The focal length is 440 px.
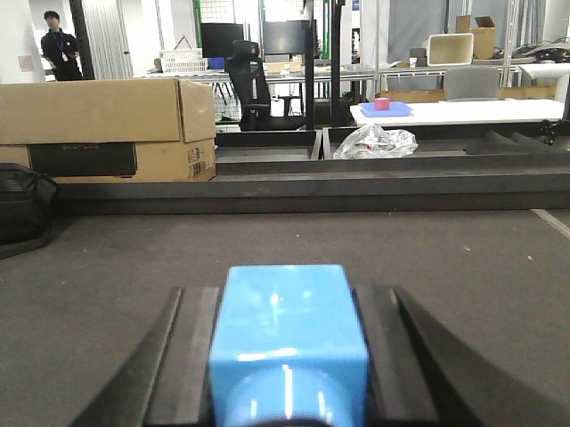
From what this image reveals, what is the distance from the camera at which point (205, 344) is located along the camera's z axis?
8.9cm

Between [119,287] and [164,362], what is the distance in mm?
663

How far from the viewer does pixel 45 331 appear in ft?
1.980

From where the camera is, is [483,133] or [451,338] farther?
[483,133]

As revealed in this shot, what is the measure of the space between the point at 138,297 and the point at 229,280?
0.612 m

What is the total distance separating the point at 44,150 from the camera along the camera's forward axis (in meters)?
0.963

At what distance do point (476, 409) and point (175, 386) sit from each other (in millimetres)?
50

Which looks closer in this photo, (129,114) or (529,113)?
(129,114)

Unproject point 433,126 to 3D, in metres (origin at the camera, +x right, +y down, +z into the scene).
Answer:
(0.611, -0.294, 1.809)

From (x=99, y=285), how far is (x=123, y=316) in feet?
0.363

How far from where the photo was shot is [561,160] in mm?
1108

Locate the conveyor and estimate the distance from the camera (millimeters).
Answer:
[266, 235], 846 millimeters

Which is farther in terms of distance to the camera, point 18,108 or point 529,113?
point 529,113

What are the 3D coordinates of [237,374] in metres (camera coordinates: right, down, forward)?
(-0.008, 0.031, 0.077)

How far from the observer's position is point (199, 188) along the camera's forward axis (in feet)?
3.061

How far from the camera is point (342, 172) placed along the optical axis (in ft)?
3.804

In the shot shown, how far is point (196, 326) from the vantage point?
9.3 cm

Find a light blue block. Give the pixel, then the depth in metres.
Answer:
[287,324], 0.088 metres

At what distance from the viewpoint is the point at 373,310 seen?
0.316ft
